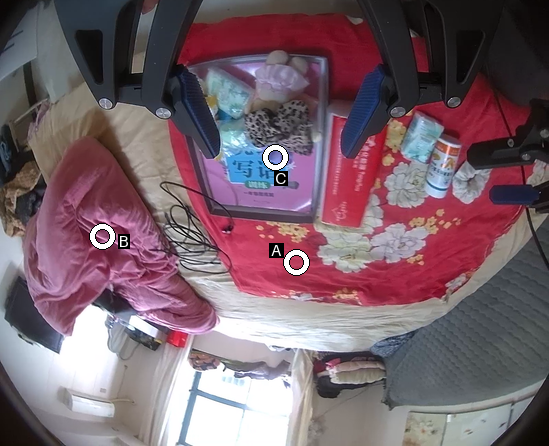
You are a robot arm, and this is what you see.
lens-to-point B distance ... 40.0cm.
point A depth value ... 58.3cm.
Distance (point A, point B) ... 54.0cm.
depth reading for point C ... 32.0cm.
